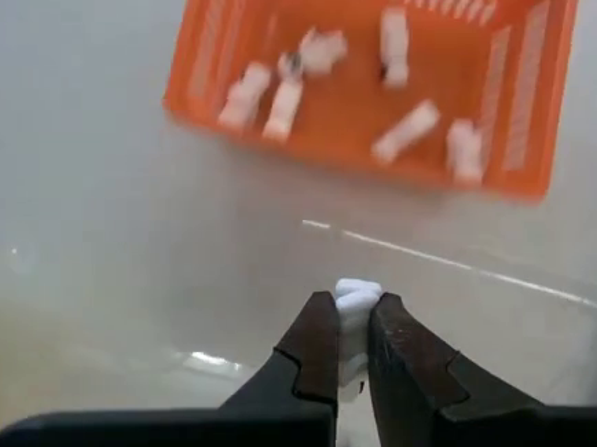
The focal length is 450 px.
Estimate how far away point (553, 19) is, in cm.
19.0
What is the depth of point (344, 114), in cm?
22.3
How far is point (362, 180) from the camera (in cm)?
22.7
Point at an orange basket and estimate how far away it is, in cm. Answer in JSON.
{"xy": [487, 66], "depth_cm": 23.0}
